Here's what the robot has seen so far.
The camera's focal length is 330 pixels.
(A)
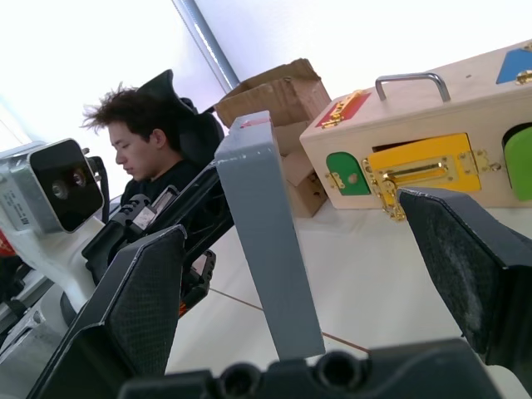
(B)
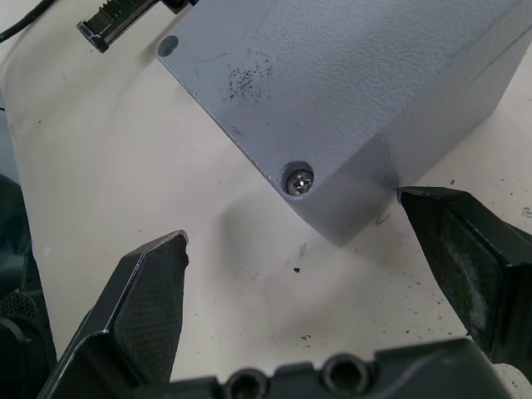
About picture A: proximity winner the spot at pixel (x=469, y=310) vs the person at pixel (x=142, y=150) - The spot at pixel (x=469, y=310)
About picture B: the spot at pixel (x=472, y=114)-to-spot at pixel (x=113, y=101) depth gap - 7 cm
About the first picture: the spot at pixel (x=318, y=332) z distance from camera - 12 cm
